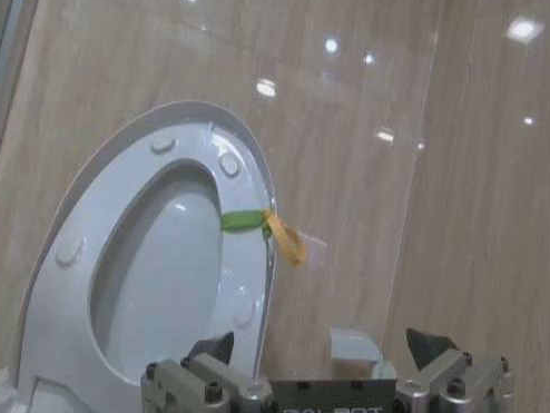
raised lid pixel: 149,269
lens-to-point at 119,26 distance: 1018 millimeters
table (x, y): table not visible
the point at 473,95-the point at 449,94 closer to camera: the point at 473,95
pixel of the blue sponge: not in frame
